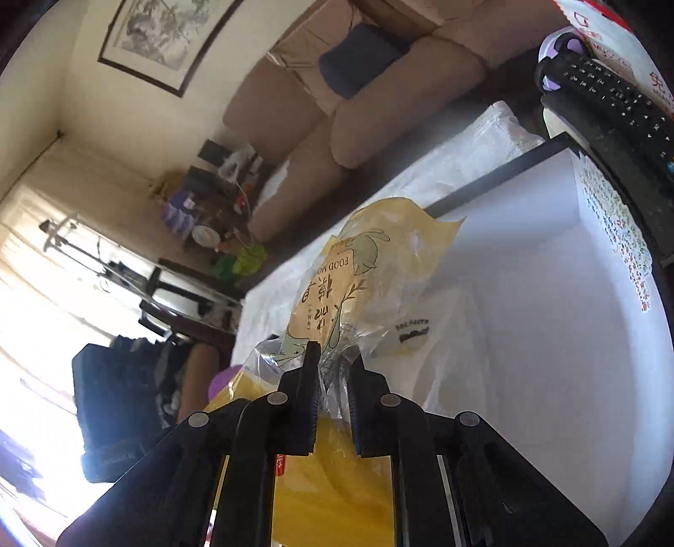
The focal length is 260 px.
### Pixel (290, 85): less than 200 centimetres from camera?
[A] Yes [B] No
A

